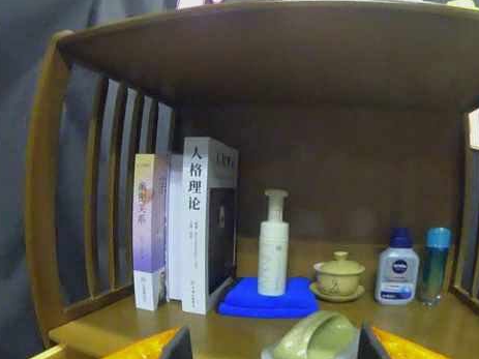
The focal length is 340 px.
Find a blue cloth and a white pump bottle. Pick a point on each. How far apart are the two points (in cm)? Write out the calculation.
Blue cloth: at (248, 303), depth ≈ 43.7 cm
White pump bottle: at (271, 257), depth ≈ 49.5 cm
Offset across the image ≈ 7.0 cm
Depth offset = 49.5 − 43.7 = 5.8 cm
Distance = √(offset across the image² + depth offset²) = √(7.0² + 5.8²) = 9.1 cm
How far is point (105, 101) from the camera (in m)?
0.400
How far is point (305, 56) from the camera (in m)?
0.366
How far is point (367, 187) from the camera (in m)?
0.580
